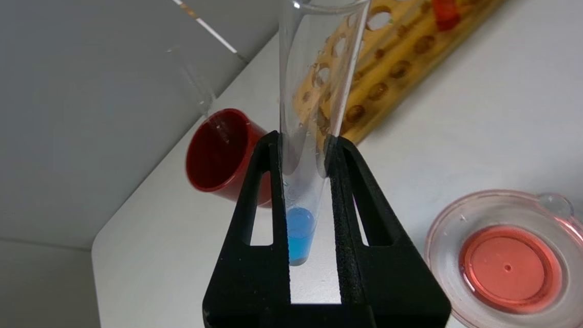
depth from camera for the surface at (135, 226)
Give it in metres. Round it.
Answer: 0.49 m
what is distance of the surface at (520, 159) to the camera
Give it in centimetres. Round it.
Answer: 25 cm
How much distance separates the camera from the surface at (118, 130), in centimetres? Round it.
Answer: 44 cm
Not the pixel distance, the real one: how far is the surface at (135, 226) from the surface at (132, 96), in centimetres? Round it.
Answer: 20 cm
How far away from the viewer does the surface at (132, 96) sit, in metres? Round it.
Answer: 0.42 m
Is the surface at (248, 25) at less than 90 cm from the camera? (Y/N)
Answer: Y
